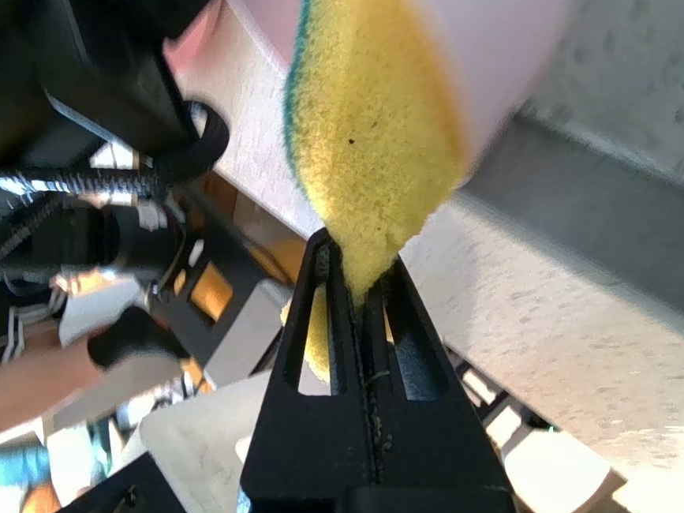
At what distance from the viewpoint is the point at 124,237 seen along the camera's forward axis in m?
0.531

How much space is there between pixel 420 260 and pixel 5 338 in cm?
113.1

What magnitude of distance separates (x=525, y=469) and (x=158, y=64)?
1.235 metres

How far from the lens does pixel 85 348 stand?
3.165 ft

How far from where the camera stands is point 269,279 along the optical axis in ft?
1.740

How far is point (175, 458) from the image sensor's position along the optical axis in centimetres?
28.1

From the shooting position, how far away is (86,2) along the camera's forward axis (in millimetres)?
144

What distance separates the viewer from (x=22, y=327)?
1136 millimetres

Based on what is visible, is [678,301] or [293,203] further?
[293,203]

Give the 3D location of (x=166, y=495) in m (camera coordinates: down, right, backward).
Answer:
(0.128, -0.094, -0.264)

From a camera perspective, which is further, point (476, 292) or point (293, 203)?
point (293, 203)

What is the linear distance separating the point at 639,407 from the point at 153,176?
11.40 inches

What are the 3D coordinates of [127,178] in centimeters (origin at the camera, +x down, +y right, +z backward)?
(-2.5, -6.9, -16.0)

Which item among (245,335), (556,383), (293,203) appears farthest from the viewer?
(245,335)

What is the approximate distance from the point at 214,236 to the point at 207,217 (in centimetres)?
2.5

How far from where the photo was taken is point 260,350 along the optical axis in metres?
0.524

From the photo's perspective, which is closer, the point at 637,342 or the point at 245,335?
the point at 637,342

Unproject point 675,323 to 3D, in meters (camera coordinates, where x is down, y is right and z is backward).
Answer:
(0.035, 0.171, -0.274)

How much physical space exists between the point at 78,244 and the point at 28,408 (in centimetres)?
70.1

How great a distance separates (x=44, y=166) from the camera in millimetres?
167

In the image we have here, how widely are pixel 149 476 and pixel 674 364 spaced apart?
0.943ft

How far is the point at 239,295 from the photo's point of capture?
0.550 meters

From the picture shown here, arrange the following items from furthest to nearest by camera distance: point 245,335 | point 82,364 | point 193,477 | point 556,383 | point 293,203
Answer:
1. point 82,364
2. point 245,335
3. point 293,203
4. point 556,383
5. point 193,477
